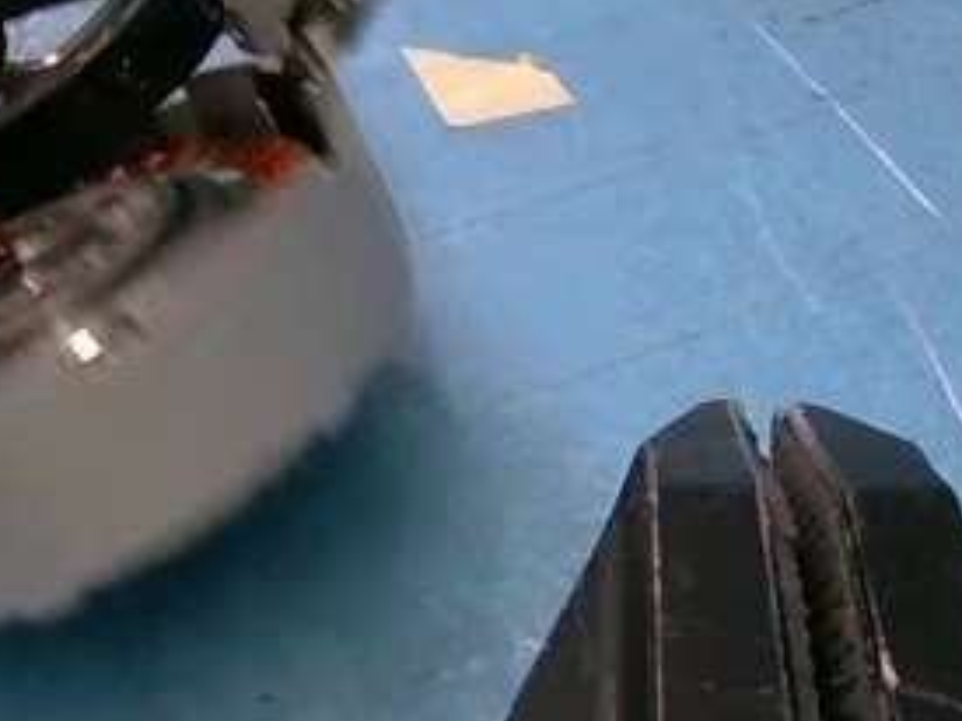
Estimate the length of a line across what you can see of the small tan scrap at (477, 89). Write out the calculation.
Physical size ≈ 2.8 cm
Endpoints: (425, 89), (568, 89)
Apparent size = 568 - 425 = 143 px
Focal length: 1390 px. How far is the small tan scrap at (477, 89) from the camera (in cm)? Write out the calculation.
Depth = focal length × physical size / apparent size = 1390 × 2.8 / 143 = 27.2 cm
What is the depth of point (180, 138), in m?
0.168
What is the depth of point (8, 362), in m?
0.142
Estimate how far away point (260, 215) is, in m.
0.155
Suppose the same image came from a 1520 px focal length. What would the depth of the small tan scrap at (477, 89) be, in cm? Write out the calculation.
Depth = focal length × physical size / apparent size = 1520 × 2.8 / 143 = 29.8 cm
